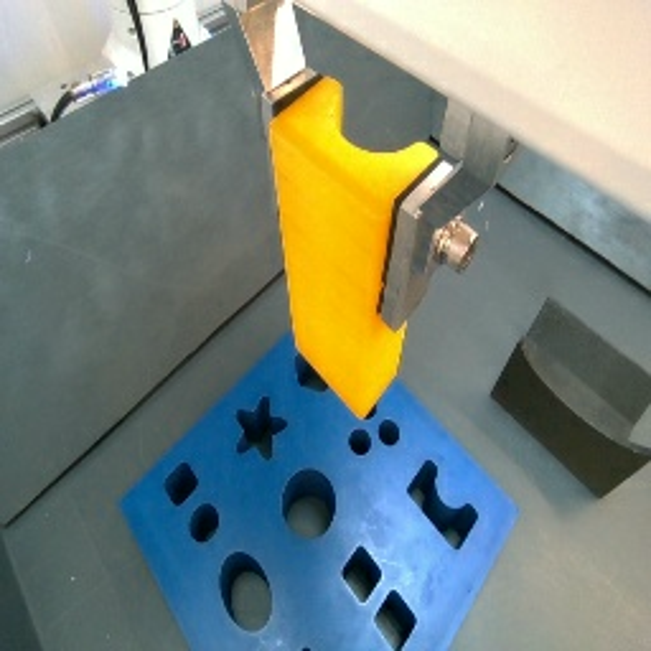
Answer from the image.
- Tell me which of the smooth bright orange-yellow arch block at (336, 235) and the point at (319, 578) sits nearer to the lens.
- the smooth bright orange-yellow arch block at (336, 235)
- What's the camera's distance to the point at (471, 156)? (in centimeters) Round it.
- about 10 cm
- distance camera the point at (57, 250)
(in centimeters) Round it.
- about 31 cm
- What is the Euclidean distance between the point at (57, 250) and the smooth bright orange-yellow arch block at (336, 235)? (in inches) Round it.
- about 11 in
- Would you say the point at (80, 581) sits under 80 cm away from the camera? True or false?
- true
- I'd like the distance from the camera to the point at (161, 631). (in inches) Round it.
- about 13 in
